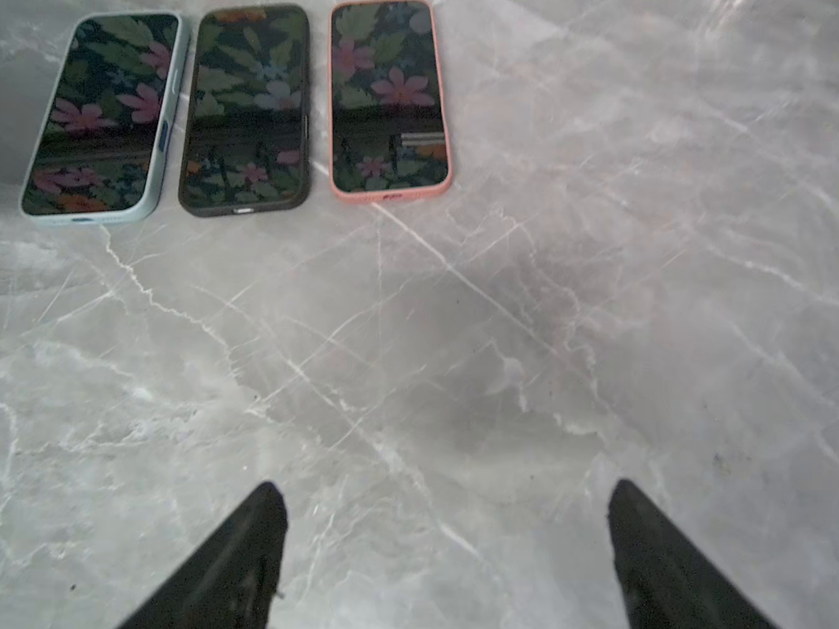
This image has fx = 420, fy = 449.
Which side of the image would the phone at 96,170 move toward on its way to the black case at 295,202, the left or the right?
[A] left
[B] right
B
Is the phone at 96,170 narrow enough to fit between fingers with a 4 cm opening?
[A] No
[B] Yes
A
